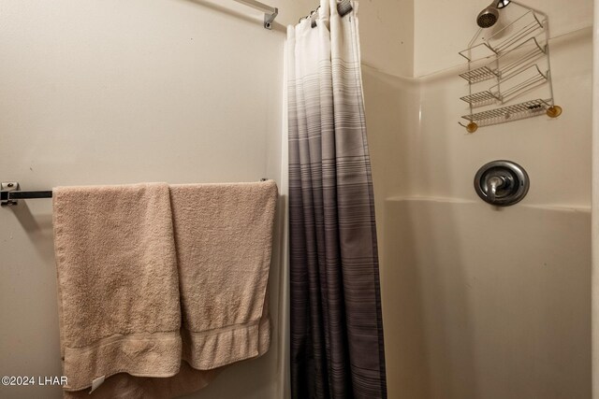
Is the round chrome shower knob small enough across to fit a 0.09 metres opening? Yes or no?
no
closer one? the beige towel at pixel (117, 282) / the round chrome shower knob
the beige towel
Camera distance of the wire shelf rack at pixel (510, 112)? A rough figure will do.
1.04 metres
